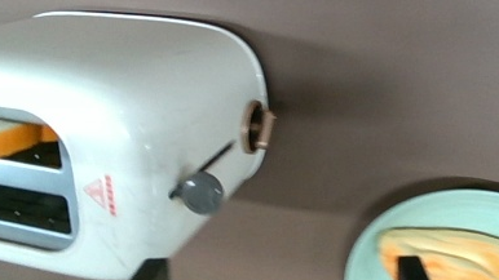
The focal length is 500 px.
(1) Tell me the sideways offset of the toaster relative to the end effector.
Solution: 113 mm left.
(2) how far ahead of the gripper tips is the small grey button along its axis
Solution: About 108 mm.
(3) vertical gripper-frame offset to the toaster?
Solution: 18 mm up.
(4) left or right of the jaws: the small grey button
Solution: Left.
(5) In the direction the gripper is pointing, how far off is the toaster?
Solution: About 100 mm.
